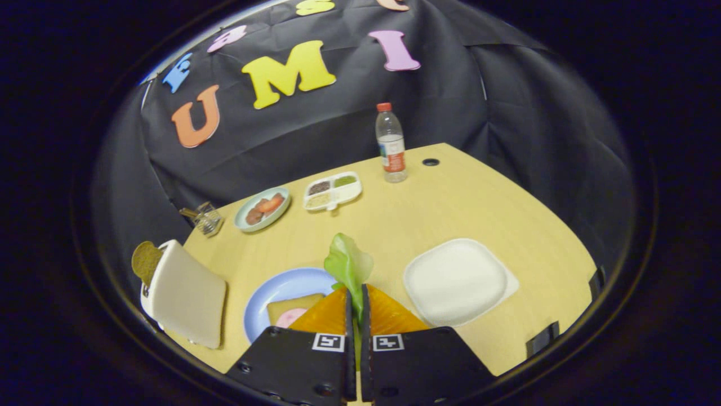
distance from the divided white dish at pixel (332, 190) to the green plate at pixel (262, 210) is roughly 22.2 centimeters
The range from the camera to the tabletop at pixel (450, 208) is 34.8 centimeters.
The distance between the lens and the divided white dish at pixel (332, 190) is 48.0 centimeters.
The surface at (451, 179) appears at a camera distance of 43.4 centimeters.
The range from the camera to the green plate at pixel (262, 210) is 47.2 centimeters.
